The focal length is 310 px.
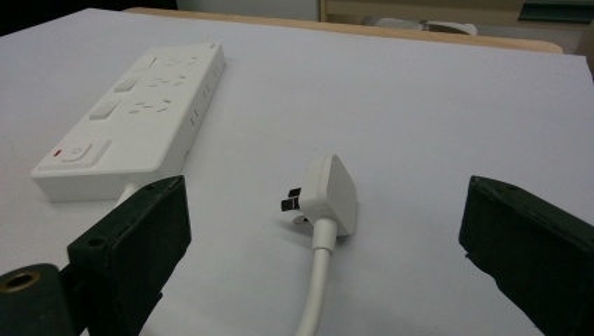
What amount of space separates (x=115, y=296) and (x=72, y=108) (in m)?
0.320

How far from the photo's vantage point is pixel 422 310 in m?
0.136

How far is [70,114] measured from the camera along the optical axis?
0.964 feet

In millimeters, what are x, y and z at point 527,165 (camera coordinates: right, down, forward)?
(151, -1, 197)

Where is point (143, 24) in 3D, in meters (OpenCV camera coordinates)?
(-0.257, -0.241, 0.508)

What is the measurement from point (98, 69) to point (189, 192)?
284 mm

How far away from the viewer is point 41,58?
0.423 metres

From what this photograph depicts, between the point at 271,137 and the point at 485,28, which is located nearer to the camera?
the point at 271,137

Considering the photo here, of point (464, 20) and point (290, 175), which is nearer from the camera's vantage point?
point (290, 175)

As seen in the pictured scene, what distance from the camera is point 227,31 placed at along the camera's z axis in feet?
1.458

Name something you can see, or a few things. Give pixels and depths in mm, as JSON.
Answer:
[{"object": "power strip", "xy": [136, 112], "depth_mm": 238}, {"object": "white plug", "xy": [328, 191], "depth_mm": 148}, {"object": "counter", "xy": [434, 105], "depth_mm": 258}]

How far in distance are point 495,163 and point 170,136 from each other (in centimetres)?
22.1

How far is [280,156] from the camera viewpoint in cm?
22.3

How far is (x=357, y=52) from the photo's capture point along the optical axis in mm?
354

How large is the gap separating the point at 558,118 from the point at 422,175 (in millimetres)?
132

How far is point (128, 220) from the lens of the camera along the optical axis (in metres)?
0.067

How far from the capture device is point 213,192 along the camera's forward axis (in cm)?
20.1

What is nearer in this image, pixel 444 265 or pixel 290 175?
pixel 444 265
